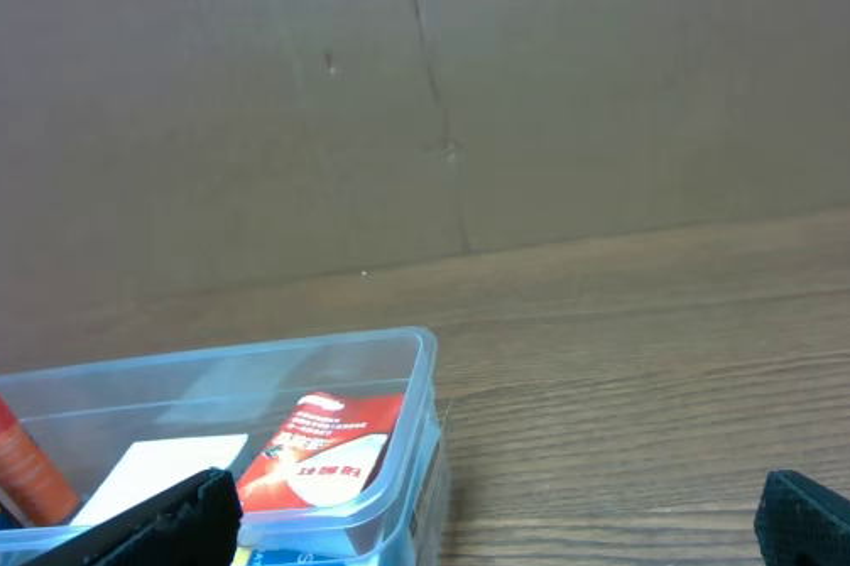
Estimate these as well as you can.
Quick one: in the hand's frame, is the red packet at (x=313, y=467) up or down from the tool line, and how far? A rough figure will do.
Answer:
You'd move 5 in down.
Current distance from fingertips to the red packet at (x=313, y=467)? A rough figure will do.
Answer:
approx 8 in
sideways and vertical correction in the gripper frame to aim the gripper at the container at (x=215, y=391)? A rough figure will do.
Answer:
Move 7 in left and 5 in down.
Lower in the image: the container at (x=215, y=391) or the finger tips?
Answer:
In the image, the finger tips appear lower than the container at (x=215, y=391).
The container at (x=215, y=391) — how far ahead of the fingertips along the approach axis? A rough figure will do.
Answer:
Something like 9 in.
